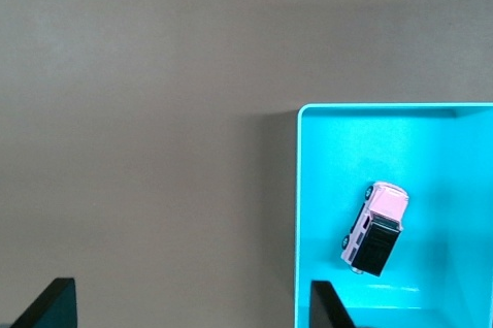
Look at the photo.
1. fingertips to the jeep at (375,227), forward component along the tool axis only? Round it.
35cm
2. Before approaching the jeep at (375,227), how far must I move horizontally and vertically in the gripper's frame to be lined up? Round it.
22cm to the right, then 9cm down
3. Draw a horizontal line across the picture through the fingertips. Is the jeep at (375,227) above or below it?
above
